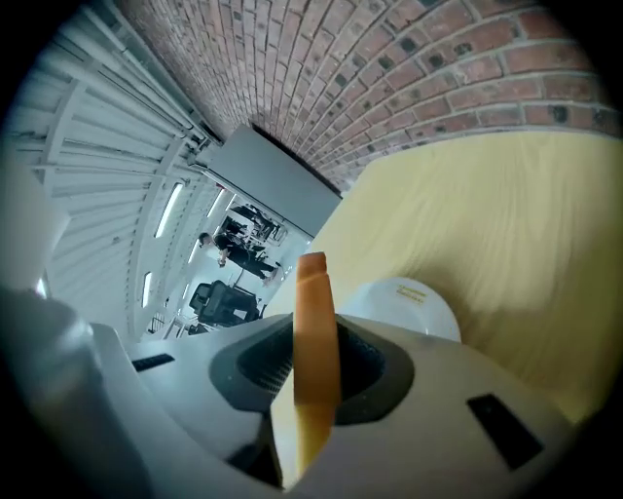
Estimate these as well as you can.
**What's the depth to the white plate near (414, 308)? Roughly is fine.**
12 cm

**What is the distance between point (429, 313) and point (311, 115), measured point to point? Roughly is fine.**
92 cm

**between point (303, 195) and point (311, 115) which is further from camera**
point (303, 195)

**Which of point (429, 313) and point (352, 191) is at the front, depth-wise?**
point (429, 313)

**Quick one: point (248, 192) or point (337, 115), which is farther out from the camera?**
point (248, 192)

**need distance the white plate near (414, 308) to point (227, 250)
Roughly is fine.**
321 cm

